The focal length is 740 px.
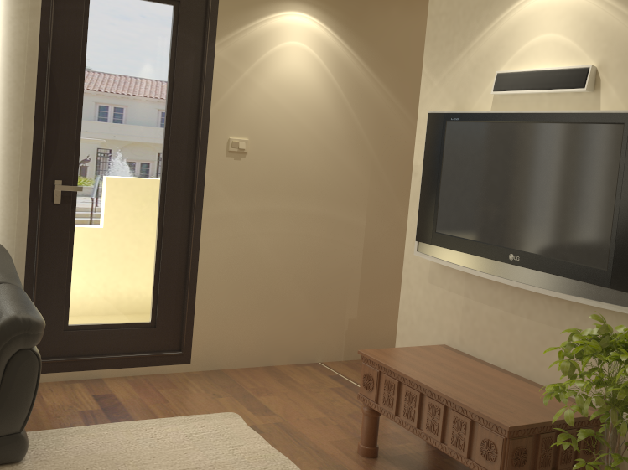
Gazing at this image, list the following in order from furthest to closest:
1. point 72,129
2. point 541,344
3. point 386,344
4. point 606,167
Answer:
point 386,344
point 72,129
point 541,344
point 606,167

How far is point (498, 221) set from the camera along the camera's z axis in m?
3.41

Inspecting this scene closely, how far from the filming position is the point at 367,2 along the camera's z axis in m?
4.89

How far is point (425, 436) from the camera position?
3192 millimetres

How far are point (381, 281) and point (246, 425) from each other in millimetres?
1756

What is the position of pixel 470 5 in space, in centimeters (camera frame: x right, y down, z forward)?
(80, -117, 375)

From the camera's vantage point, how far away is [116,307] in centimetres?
440

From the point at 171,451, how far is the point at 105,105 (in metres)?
1.96

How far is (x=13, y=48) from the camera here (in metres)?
3.84

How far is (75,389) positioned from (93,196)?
109 cm

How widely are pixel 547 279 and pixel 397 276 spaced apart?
2.20 metres

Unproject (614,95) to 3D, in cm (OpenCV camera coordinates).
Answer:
(121, -56, 301)

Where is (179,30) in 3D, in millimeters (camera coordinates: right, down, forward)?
(-790, -1205, 4313)

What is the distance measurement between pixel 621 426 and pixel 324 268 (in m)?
2.74

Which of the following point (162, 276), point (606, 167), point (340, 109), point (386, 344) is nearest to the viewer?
point (606, 167)

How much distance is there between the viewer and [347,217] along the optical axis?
16.6 feet

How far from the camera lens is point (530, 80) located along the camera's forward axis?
3.34 metres

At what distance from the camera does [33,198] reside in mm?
4021

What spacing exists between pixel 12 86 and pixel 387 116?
2435 mm

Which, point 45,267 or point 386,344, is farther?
point 386,344

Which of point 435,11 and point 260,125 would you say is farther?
point 260,125

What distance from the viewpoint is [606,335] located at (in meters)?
2.62

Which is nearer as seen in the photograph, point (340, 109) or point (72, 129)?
point (72, 129)
